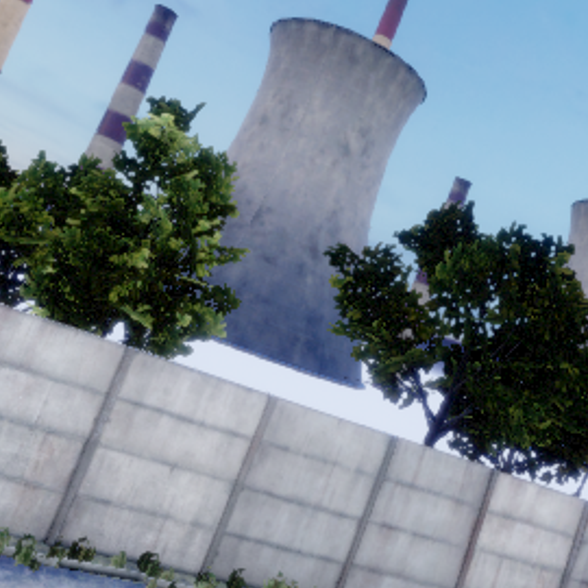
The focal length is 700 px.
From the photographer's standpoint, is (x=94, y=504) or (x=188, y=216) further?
(x=188, y=216)

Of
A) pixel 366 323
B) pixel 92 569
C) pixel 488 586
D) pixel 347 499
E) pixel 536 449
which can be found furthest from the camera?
pixel 536 449

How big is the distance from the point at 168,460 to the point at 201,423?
895 mm

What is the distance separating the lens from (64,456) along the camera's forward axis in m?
13.4

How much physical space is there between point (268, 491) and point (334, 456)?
1496 mm

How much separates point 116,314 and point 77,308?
844 millimetres

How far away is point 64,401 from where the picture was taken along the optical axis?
13353mm

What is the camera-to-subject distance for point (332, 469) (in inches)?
582

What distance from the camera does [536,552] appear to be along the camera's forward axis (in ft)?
53.8

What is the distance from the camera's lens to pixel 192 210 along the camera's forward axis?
585 inches

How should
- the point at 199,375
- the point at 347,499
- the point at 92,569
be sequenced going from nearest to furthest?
the point at 92,569 → the point at 199,375 → the point at 347,499

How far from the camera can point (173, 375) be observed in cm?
1382

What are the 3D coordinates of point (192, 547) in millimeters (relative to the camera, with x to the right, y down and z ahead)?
(-1840, 4922, 14139)

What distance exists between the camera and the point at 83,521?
13.6 meters

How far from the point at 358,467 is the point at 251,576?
299 cm

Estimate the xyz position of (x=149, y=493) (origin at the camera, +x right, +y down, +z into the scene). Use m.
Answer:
(-2.61, 3.76, 13.85)

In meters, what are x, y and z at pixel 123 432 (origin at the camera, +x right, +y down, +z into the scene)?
(-3.05, 2.56, 13.65)

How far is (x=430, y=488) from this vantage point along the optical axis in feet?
51.2

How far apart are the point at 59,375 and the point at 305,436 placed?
4.84m

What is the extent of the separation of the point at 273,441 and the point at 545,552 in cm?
758

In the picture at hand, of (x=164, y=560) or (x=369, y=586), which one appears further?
(x=369, y=586)

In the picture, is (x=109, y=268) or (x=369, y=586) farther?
(x=369, y=586)

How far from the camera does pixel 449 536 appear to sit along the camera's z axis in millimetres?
15772
